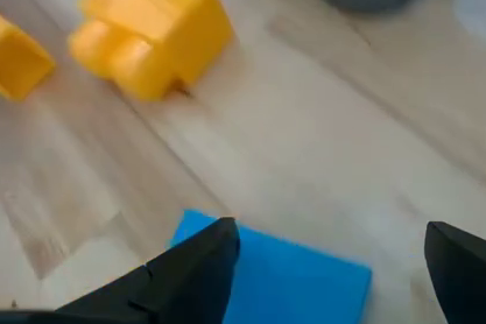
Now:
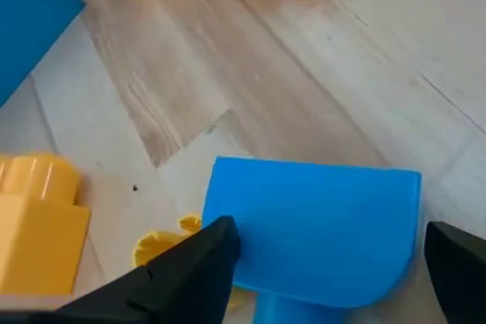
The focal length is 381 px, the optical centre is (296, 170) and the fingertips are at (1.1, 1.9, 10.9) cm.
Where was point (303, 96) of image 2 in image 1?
[189, 195]
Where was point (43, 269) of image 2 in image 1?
out of view
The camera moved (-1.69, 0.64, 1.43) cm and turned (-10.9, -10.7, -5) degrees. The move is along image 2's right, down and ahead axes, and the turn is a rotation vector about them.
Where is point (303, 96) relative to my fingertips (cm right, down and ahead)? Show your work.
Match in image 1: (189, 195)
Lens distortion: small
With the camera's turn undone = (189, 195) rotated by (10.9, 10.7, 5) degrees = (264, 116)
Disparity in x = 264 - 303 = -39 px
Pixels from centre = 264 - 296 = -32 px
Depth = (focal length × move right - pixels from centre × move ahead) / disparity = (381 × (-1.69) - (-32) × 1.43) / (-39) = (-643.89 - (-45.76)) / (-39) = -598.13 / (-39) = 15.3 cm
Right of the camera = (x - centre x) × depth / focal length = (303 - 296) × 15.3 / 381 = 0.3 cm
Down from the camera = (y - centre y) × depth / focal length = (96 - 170) × 15.3 / 381 = -3.0 cm
Offset = (right, down, depth) - fingertips = (0.3, -3.0, 15.3) - (1.1, 1.9, 10.9) = (-0.8, -4.9, 4.4) cm
If I closed now, would that point be between the fingertips? no
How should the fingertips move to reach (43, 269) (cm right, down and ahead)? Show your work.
Match in image 1: out of view, so can't triangulate
Estimated depth ≈ 15.4 cm
Right of the camera = (x - centre x) × depth / focal length = (43 - 296) × 15.4 / 381 = -10.2 cm
Down from the camera = (y - centre y) × depth / focal length = (269 - 170) × 15.4 / 381 = 4.0 cm
Offset = (right, down, depth) - fingertips = (-10.2, 4.0, 15.4) - (1.1, 1.9, 10.9) = (-11.3, 2.1, 4.5) cm
If I closed now, would that point be between the fingertips? no
